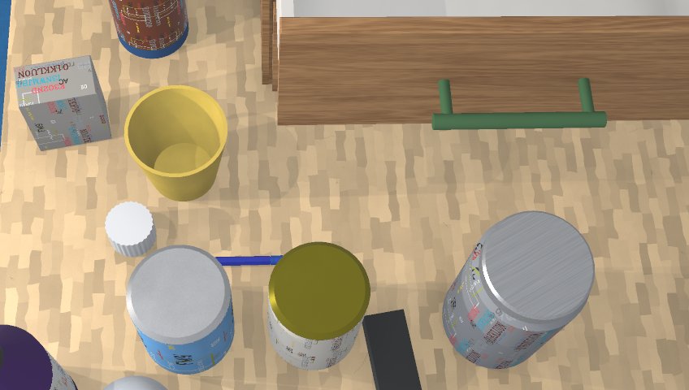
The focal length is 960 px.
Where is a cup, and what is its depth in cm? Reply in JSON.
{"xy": [177, 140], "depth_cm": 84.0}
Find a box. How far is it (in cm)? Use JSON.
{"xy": [62, 102], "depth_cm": 76.8}
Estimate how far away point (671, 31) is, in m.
0.610
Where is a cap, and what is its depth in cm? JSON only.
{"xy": [131, 228], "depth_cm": 78.6}
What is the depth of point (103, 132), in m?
0.831
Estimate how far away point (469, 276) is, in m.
0.696
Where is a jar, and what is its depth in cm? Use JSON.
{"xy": [517, 289], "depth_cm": 66.3}
